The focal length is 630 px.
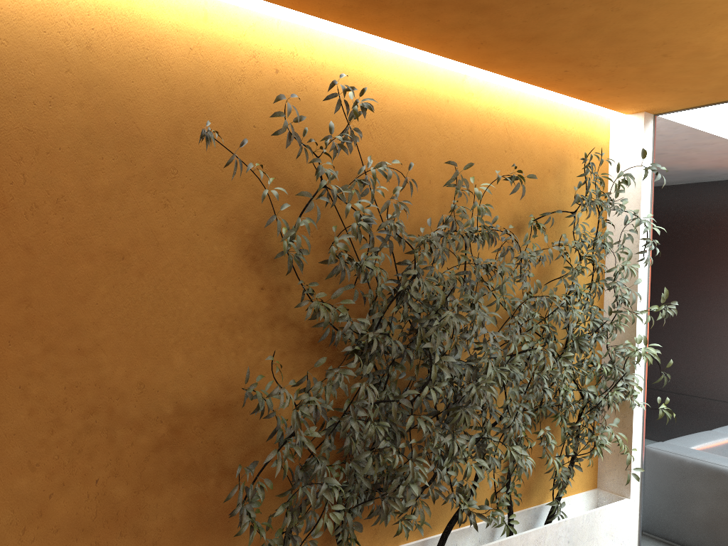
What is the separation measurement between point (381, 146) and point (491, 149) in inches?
32.4

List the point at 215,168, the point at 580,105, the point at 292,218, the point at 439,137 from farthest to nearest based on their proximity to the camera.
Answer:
the point at 580,105 > the point at 439,137 > the point at 292,218 > the point at 215,168

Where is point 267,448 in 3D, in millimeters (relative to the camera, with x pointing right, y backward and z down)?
(-442, -2894, 808)

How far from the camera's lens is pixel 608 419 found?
4.38 metres

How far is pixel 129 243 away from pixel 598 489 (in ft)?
11.8

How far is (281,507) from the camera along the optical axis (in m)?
2.45

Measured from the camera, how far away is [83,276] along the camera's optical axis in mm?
2415

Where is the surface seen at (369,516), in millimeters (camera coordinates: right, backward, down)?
(22, -2634, 1017)

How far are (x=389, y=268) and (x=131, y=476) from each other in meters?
1.55

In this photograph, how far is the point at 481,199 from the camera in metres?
3.34

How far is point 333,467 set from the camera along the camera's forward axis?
9.20ft

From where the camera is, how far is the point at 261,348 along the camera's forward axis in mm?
2867

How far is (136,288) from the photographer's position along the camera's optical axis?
2.53m

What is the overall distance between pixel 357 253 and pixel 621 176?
187 cm

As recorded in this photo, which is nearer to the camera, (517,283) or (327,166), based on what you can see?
(327,166)

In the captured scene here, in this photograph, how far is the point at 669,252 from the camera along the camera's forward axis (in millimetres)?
7316

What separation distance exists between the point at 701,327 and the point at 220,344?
6106 millimetres

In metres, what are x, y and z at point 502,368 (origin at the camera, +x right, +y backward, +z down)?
(0.68, -3.08, 0.47)

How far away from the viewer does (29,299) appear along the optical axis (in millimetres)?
2307

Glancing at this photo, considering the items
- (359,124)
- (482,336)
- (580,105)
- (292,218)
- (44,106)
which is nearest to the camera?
(44,106)

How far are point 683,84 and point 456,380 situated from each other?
2.19 meters

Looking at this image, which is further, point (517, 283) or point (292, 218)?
point (517, 283)
